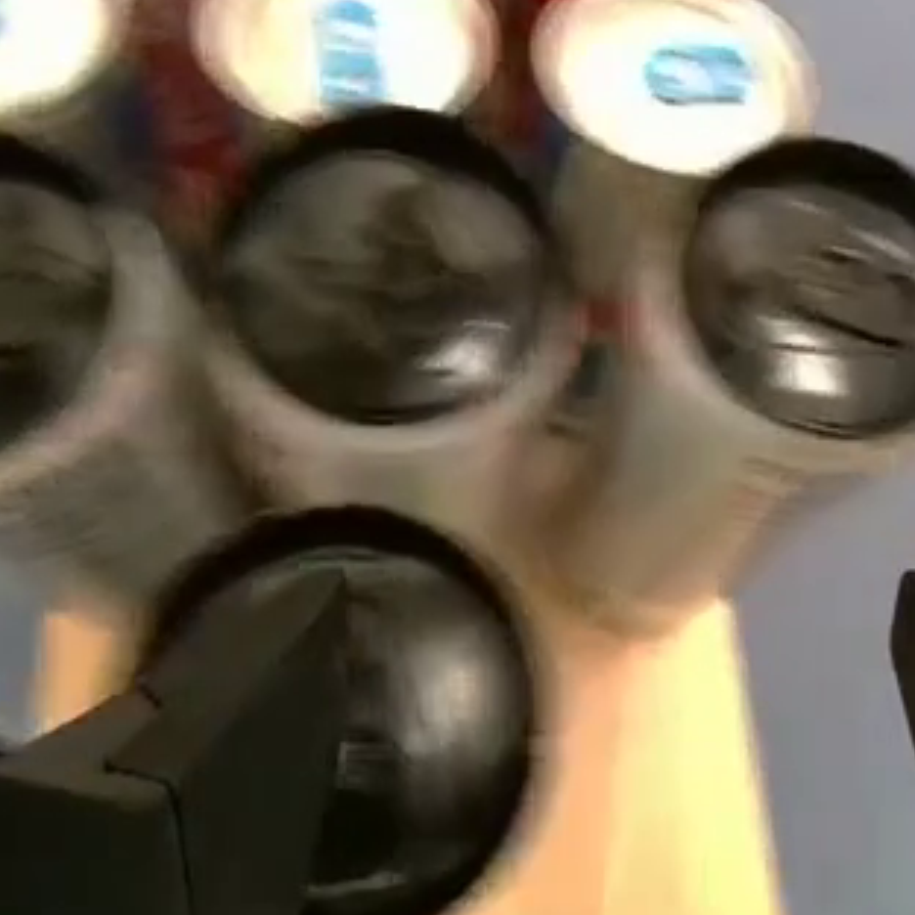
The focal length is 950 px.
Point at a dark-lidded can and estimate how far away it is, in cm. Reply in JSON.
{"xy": [810, 332], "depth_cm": 15.1}
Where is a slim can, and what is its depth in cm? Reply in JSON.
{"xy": [388, 291], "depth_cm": 14.3}
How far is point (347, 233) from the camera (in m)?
0.15
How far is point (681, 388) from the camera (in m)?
0.15
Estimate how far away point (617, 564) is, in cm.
23.5
